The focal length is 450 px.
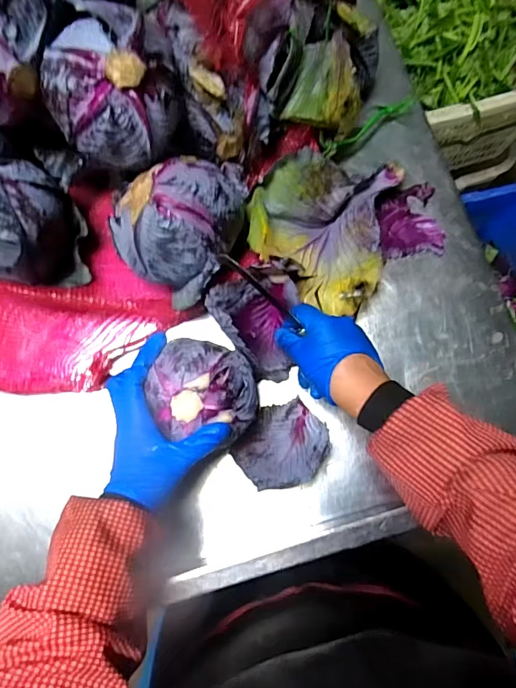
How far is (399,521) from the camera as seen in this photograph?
42.6cm

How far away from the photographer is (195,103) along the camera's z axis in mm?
453

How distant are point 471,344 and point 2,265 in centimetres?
49.3

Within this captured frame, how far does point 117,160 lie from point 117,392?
0.214m

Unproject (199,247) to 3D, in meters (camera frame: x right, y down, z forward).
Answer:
(-0.058, -0.094, 0.437)

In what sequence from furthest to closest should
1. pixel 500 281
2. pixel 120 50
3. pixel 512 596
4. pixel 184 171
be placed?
1. pixel 500 281
2. pixel 184 171
3. pixel 120 50
4. pixel 512 596

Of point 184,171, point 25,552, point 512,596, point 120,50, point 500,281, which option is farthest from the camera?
point 500,281

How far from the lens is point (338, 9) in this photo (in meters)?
0.433

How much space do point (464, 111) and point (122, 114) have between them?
61.8cm

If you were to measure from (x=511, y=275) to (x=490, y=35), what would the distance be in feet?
1.744

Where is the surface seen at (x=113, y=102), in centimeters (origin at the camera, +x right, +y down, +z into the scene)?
(-12.1, -20.1, 37.2)

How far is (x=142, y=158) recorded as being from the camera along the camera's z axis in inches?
16.19

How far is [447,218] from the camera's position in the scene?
0.512 meters

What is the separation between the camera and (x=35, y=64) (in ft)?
1.275

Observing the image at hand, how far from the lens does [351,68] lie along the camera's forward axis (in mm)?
463

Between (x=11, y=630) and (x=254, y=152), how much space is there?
486mm

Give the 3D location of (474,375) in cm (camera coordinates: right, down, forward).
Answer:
(23.3, 3.4, 47.9)

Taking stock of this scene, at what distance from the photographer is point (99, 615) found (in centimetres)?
32.1

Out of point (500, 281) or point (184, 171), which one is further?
point (500, 281)

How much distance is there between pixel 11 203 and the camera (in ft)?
1.389

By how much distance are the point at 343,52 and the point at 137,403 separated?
40.5cm

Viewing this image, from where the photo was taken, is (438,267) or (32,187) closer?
(32,187)

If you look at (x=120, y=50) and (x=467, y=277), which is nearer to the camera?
(x=120, y=50)
